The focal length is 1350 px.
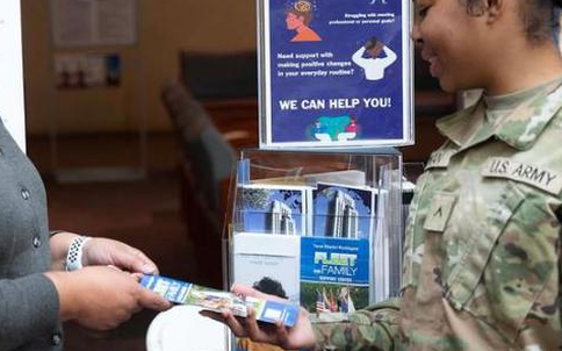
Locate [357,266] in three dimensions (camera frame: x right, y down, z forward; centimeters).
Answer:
(13, 15, 229)

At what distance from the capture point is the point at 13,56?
317cm

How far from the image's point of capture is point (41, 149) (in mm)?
12773

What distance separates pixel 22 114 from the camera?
10.5ft

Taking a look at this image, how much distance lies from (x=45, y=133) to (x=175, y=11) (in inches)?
68.4

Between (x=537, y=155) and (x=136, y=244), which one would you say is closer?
(x=537, y=155)

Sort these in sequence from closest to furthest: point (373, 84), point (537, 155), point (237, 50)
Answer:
point (537, 155), point (373, 84), point (237, 50)

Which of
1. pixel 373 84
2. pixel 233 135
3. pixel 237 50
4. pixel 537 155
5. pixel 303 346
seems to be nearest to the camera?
pixel 537 155

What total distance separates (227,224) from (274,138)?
0.76 feet

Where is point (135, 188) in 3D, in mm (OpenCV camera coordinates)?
(-1191, 109, 11039)

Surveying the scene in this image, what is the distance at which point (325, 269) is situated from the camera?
2.30 meters

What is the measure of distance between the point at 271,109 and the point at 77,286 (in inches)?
33.3

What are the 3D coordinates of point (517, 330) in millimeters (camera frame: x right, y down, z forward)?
(303, 199, 1750)

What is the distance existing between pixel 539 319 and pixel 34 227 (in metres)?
0.67

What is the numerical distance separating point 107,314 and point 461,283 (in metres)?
0.47

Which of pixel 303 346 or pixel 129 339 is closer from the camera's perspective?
pixel 303 346

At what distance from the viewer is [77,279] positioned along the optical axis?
5.79 feet

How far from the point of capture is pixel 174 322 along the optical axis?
2743 millimetres

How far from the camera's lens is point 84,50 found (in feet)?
40.0

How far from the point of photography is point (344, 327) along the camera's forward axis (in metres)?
2.08

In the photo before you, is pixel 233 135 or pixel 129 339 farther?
pixel 233 135

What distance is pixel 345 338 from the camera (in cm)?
207

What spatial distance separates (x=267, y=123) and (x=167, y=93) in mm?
7479
